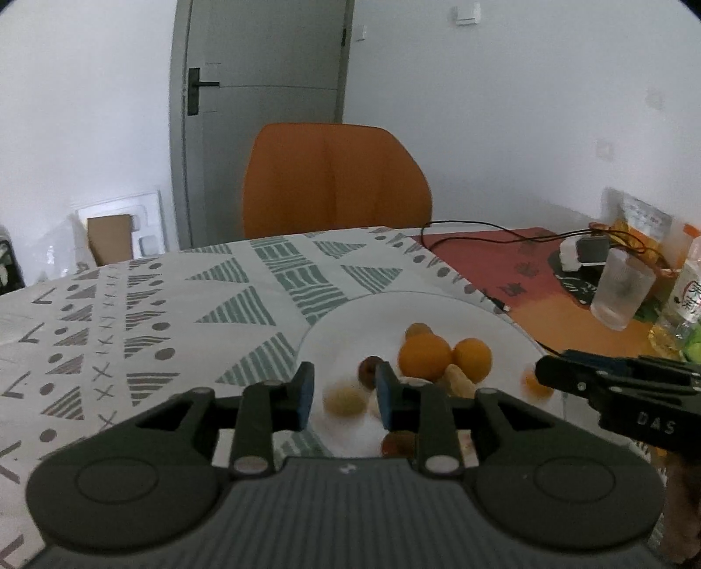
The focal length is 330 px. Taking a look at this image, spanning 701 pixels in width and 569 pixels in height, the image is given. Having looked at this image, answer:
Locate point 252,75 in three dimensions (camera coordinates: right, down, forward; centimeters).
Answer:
(-46.2, -105.4, 127.1)

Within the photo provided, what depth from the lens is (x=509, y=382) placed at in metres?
0.25

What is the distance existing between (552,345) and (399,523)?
14.61 inches

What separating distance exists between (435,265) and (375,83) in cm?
127.2

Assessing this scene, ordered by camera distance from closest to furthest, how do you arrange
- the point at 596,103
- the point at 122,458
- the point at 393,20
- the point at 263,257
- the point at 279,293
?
the point at 122,458
the point at 279,293
the point at 263,257
the point at 596,103
the point at 393,20

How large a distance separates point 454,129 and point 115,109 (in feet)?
4.82

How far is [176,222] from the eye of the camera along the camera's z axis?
1475mm

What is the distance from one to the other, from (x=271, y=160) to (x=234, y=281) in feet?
1.27

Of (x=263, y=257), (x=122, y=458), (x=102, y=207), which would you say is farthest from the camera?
(x=102, y=207)

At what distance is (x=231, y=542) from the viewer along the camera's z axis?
3.7 cm

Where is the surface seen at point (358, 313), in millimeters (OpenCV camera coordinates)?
(9, 18, 288)

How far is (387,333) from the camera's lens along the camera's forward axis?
0.951ft

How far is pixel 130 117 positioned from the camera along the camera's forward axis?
3.601 feet

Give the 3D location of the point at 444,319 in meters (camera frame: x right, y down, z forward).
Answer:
(0.091, 0.025, 0.301)

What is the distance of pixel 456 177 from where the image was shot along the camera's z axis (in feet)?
3.37

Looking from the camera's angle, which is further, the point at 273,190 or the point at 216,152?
the point at 216,152

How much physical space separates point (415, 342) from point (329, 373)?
0.237ft

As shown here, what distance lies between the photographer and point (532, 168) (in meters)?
0.76

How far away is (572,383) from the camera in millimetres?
149

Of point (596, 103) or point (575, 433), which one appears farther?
point (596, 103)

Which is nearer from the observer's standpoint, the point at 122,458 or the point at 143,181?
the point at 122,458

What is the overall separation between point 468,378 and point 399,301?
0.10 metres

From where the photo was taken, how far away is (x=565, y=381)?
154 mm
